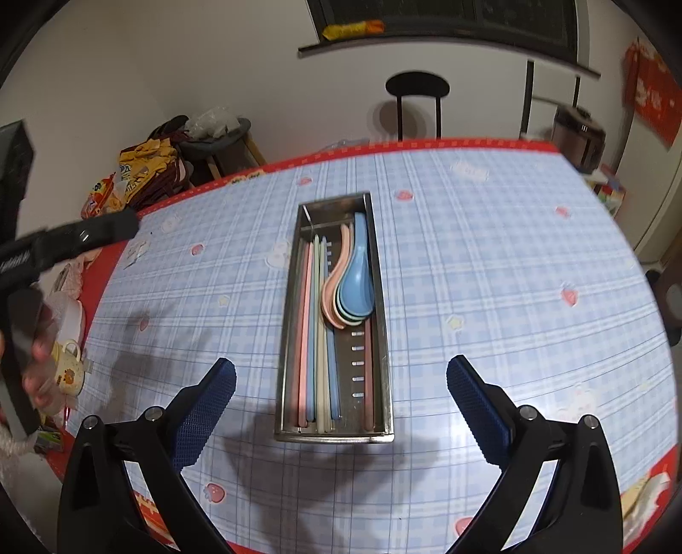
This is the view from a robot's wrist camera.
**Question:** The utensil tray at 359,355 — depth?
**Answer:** 252 millimeters.

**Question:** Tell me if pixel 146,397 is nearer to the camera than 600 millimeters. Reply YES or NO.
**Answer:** YES.

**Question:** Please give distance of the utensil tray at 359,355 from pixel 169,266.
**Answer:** 376 millimeters.

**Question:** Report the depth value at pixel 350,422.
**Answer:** 217 millimeters.

